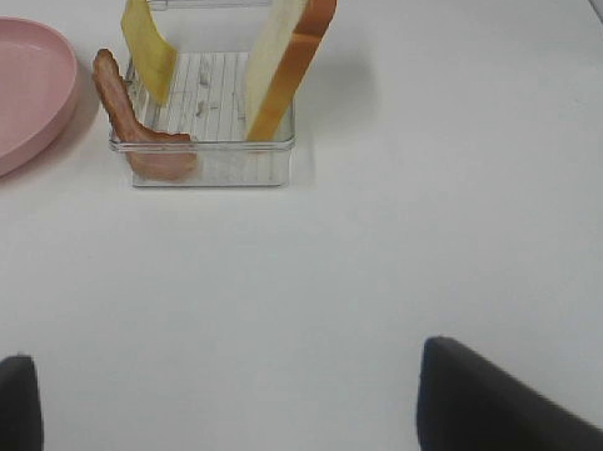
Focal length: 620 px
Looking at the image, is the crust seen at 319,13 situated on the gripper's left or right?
right
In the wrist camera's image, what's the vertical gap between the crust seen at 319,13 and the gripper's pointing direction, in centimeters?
5.8 centimetres up
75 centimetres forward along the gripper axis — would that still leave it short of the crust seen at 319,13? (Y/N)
N
